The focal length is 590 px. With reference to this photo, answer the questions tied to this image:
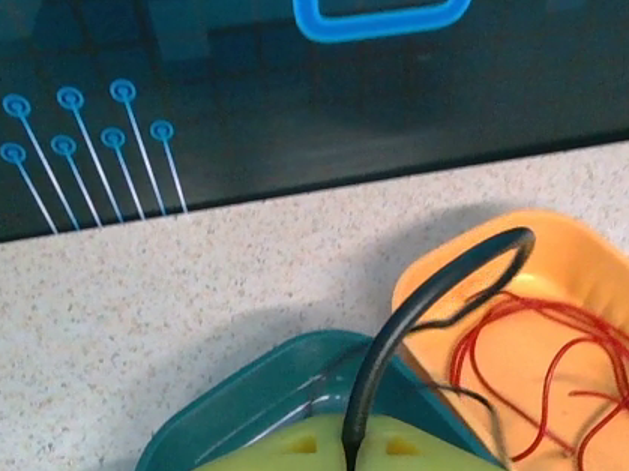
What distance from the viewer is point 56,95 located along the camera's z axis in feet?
1.376

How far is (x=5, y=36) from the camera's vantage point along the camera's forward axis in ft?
1.255

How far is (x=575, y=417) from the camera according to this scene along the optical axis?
0.371m

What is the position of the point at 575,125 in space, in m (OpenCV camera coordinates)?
(0.245, -0.103, 0.534)

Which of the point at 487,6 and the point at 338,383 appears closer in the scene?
the point at 338,383

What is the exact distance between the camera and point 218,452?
1.169 ft

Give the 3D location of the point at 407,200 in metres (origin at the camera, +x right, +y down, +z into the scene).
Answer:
(0.083, -0.031, 0.513)

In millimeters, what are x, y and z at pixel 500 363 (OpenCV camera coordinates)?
(130, 89, 401)

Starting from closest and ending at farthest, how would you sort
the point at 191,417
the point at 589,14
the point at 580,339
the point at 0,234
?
1. the point at 191,417
2. the point at 580,339
3. the point at 589,14
4. the point at 0,234

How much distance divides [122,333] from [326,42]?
0.858ft

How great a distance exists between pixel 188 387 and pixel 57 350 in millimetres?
104

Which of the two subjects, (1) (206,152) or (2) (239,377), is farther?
(1) (206,152)

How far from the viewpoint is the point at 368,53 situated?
440mm

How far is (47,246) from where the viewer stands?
19.56 inches

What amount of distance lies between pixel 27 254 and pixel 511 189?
417 millimetres

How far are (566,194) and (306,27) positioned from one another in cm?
27.2

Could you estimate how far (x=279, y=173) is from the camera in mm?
510

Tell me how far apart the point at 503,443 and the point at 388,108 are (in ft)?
0.887

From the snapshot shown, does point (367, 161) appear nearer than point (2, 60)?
No

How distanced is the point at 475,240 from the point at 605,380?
0.130 meters

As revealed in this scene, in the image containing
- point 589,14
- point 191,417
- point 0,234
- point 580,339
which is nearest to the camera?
point 191,417

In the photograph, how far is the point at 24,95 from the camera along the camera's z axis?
41.4 cm

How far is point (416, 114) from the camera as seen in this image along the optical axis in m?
0.490
